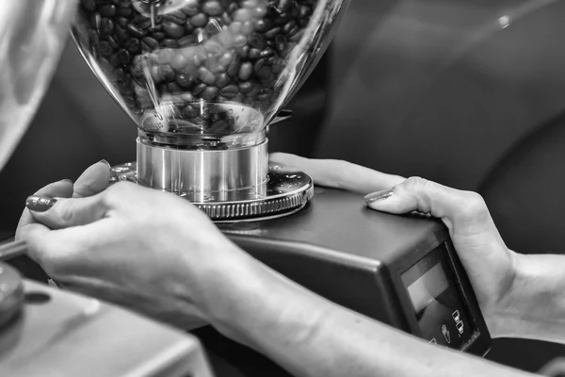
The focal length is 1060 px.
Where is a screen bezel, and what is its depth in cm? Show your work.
Pixel: (461, 287)
Edge pixels: (412, 250), (487, 352)
Apparent size = √((487 − 412)² + (352 − 250)²) = 127 px
True size ≈ 6.4 cm
Depth = focal length × true size / apparent size = 1060 × 6.4 / 127 = 53.4 cm
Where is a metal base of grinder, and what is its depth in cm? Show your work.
Pixel: (251, 204)
Edge pixels: (110, 179), (310, 198)
Apparent size = √((310 − 110)² + (198 − 179)²) = 201 px
True size ≈ 10.2 cm
Depth = focal length × true size / apparent size = 1060 × 10.2 / 201 = 53.8 cm
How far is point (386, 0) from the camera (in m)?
0.69
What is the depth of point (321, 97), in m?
0.72
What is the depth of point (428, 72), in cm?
67.5
